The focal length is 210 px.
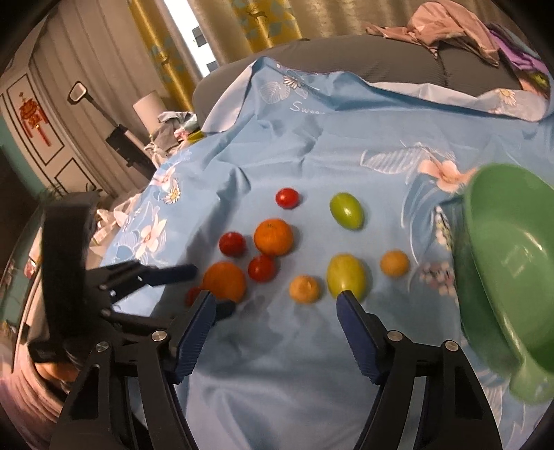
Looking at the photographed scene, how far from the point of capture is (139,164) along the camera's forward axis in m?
1.130

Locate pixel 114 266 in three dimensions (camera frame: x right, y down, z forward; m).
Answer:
(-0.161, 0.029, 0.167)

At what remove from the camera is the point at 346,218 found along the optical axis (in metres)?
0.212

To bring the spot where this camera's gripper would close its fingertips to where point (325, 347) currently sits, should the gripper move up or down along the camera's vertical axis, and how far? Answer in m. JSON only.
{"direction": "down", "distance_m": 0.053}

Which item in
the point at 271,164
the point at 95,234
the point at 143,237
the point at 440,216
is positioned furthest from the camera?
the point at 95,234

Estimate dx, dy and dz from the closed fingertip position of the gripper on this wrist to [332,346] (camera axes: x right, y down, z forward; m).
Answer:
(0.045, 0.053, 0.025)

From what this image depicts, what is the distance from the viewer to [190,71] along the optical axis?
0.753m

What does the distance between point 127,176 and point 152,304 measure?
1908mm

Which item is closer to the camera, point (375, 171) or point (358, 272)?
point (358, 272)

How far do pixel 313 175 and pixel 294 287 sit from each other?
0.170m

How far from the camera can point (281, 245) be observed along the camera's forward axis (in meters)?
0.218

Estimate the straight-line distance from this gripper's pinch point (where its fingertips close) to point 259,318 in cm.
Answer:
7.8

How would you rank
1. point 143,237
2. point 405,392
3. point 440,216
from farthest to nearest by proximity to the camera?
point 143,237, point 440,216, point 405,392

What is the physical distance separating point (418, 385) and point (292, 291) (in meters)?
0.133

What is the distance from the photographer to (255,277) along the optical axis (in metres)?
0.209

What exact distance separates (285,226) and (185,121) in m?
0.718

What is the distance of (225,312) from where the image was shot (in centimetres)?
16.4

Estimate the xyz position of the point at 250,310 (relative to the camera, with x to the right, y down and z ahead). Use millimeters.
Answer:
(-25, 72, 202)

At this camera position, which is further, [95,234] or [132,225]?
[95,234]

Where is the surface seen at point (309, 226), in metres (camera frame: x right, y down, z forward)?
(0.039, -0.013, 0.246)

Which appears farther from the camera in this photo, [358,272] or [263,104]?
[263,104]

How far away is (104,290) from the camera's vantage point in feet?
0.415

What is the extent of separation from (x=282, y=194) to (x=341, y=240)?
9.6 centimetres

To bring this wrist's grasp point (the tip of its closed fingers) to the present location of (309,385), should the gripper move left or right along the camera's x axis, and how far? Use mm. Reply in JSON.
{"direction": "right", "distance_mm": 23}

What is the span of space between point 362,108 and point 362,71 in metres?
0.102

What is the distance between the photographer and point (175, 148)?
2.132ft

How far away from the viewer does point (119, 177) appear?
159.8 centimetres
